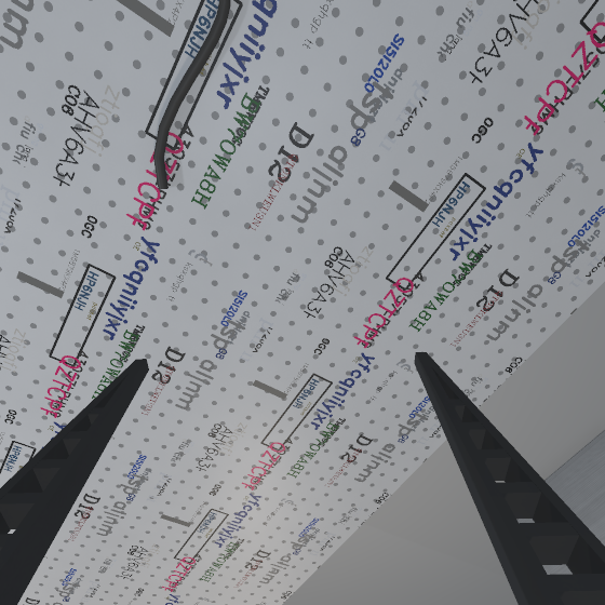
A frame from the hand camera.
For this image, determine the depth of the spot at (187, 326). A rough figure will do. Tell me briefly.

26 centimeters, roughly.

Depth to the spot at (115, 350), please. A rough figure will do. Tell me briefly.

27 centimeters from the camera.

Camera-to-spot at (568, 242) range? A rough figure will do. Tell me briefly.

The depth is 25 centimeters.

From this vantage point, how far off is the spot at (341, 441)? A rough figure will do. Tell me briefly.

Close to 31 centimeters.

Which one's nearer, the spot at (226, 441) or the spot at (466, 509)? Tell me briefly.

That's the spot at (226, 441).

